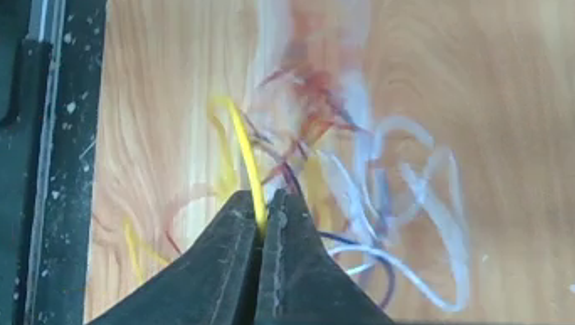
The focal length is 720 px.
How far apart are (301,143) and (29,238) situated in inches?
6.16

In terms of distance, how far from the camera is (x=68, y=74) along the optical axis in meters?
0.41

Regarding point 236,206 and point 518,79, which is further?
point 518,79

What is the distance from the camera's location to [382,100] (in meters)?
0.36

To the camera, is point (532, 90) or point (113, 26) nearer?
point (532, 90)

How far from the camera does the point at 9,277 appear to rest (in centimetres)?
38.3

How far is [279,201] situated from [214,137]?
245 millimetres

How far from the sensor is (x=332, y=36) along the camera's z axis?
374 millimetres

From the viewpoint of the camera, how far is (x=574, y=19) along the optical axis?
0.35m

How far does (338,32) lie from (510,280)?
148 mm

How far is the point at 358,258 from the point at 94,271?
136 mm

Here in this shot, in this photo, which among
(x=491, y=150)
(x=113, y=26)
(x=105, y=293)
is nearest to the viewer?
(x=491, y=150)

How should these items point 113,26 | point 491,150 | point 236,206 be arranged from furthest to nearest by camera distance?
point 113,26 > point 491,150 > point 236,206

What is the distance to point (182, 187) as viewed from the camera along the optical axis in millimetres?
375

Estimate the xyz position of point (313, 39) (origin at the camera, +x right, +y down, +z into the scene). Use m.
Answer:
(0.014, -0.064, 0.376)

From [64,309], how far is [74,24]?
16.2 centimetres

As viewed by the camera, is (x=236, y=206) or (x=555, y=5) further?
(x=555, y=5)

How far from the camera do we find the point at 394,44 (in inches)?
14.38

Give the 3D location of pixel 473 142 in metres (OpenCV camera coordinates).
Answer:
(0.089, -0.010, 0.345)

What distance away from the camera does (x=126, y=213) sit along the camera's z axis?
0.38 m

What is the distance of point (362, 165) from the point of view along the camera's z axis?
1.163 ft

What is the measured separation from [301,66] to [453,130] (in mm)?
84

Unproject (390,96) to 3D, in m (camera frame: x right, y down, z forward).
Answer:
(0.052, -0.033, 0.359)
